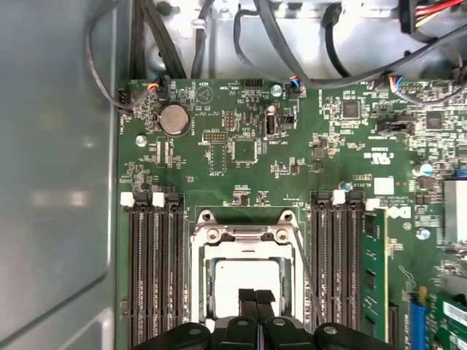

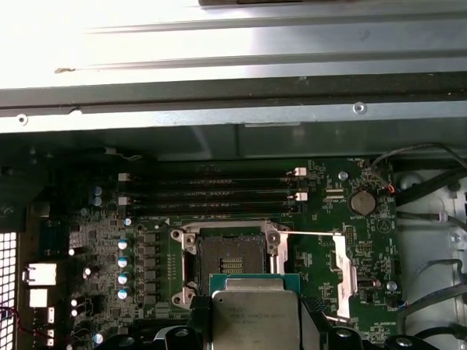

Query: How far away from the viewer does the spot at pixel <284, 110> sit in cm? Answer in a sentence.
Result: The picture puts the spot at pixel <284, 110> at a depth of 12.4 cm.
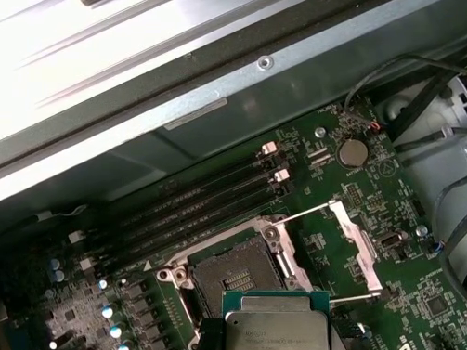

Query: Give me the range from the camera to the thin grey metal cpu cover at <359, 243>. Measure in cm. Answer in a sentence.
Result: The camera is separated from the thin grey metal cpu cover at <359, 243> by 24.5 cm.
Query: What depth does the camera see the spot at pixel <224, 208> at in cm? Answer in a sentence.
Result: In camera coordinates, the spot at pixel <224, 208> has a depth of 26.7 cm.
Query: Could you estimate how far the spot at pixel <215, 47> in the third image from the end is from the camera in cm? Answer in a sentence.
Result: Looking through the camera, the spot at pixel <215, 47> in the third image from the end is about 21.9 cm away.
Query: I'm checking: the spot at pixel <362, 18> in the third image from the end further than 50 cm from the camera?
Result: no
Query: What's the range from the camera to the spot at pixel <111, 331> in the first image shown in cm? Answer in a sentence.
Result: The scene depth at the spot at pixel <111, 331> in the first image shown is 19.7 cm.
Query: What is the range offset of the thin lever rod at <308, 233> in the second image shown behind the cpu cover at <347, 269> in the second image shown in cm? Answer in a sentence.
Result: The thin lever rod at <308, 233> in the second image shown is farther from the camera than the cpu cover at <347, 269> in the second image shown by 5.4 cm.
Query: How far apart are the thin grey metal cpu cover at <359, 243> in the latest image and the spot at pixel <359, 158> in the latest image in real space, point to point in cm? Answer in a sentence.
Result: The straight-line distance between the thin grey metal cpu cover at <359, 243> in the latest image and the spot at pixel <359, 158> in the latest image is 6.0 cm.
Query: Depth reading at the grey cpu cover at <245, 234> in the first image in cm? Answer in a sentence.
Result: The picture puts the grey cpu cover at <245, 234> in the first image at a depth of 19.2 cm.
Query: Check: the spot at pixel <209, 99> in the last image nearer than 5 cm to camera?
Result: no
